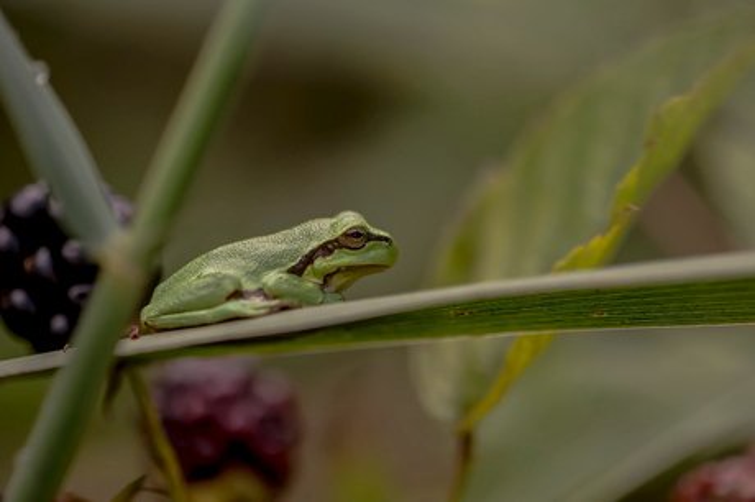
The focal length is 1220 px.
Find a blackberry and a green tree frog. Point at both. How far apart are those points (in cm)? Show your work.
Blackberry: at (228, 419), depth: about 17.3 cm
Green tree frog: at (273, 274), depth: about 15.7 cm
Gap across the image: about 2.2 cm
Depth gap = 17.3 - 15.7 = 1.6 cm
Total distance = sqrt(gap across the image^2 + depth gap^2) = sqrt(2.2^2 + 1.6^2) = 2.7 cm
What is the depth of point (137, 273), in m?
0.10
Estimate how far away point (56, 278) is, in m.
0.13
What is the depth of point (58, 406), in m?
0.10
